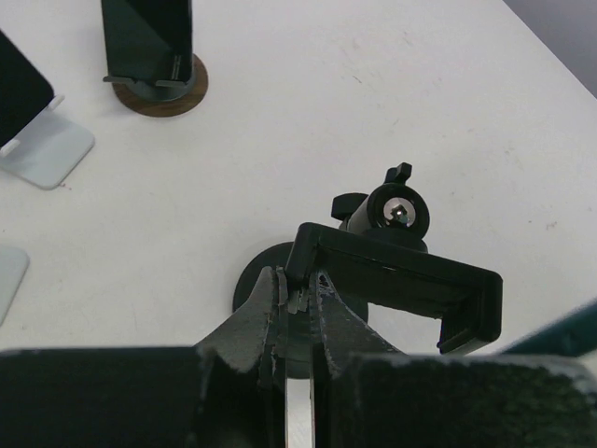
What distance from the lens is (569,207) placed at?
43.3 cm

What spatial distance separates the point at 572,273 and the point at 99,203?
17.93 inches

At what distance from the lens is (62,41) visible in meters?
0.413

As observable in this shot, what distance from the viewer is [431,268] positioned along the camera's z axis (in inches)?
5.39

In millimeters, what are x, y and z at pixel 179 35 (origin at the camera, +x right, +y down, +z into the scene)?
(-100, -158, 340)

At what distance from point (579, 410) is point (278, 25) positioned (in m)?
0.510

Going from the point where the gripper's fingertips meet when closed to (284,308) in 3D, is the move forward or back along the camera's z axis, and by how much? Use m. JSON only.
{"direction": "back", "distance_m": 0.044}

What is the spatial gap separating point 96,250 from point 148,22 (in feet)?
0.628

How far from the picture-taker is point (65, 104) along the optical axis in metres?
0.385

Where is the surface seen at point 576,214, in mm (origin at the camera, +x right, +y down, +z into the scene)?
(303, -11, 432)

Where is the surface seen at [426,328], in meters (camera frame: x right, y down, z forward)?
(0.112, 0.091, 0.350)

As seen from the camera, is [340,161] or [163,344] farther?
[340,161]

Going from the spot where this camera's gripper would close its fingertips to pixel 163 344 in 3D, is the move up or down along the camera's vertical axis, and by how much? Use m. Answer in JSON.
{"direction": "down", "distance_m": 0.073}

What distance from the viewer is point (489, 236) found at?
0.401 meters

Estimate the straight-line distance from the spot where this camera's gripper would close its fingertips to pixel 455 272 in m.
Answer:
0.054

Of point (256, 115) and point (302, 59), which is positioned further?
point (302, 59)

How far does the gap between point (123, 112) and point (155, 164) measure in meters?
0.066

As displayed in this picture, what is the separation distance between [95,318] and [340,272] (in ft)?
0.797

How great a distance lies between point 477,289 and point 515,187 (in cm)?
35.1

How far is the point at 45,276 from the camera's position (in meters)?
0.317

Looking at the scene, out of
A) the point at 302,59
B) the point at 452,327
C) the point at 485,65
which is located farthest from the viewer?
the point at 485,65

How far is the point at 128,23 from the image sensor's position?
1.093 feet

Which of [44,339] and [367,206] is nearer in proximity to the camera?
[367,206]

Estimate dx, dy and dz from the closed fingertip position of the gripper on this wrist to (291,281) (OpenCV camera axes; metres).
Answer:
(-0.003, -0.001, -0.020)

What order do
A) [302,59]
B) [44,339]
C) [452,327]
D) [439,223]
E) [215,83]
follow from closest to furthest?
1. [452,327]
2. [44,339]
3. [439,223]
4. [215,83]
5. [302,59]

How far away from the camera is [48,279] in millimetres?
317

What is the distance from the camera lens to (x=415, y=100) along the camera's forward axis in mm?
461
